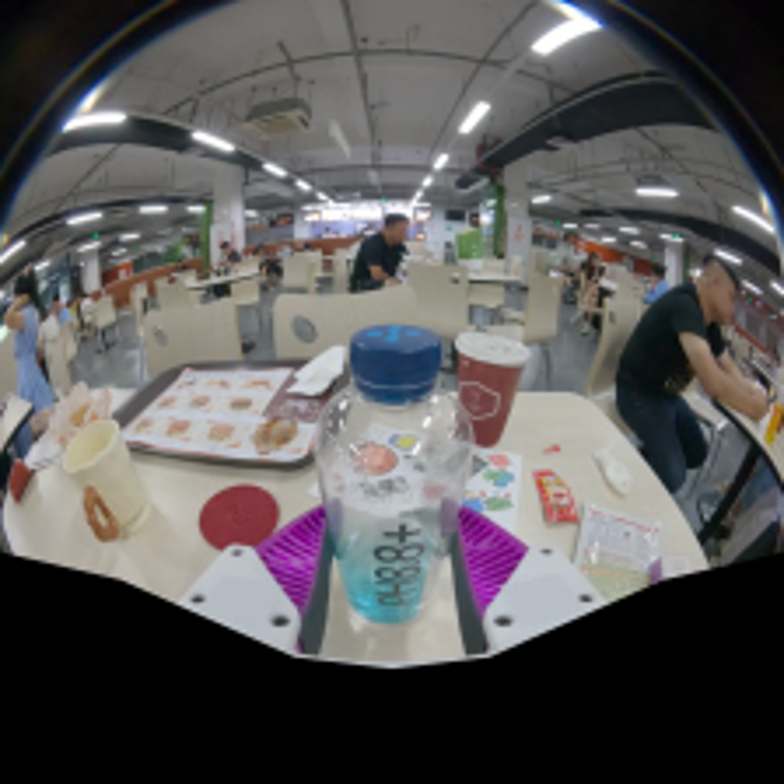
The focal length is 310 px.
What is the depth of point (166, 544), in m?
0.209
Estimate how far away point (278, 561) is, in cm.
8.7
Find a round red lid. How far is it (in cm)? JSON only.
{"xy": [239, 516], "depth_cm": 26.1}
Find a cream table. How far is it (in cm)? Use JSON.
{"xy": [211, 474], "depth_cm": 31.1}
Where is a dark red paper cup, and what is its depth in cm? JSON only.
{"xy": [491, 379], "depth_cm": 32.6}
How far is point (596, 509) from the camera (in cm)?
26.3
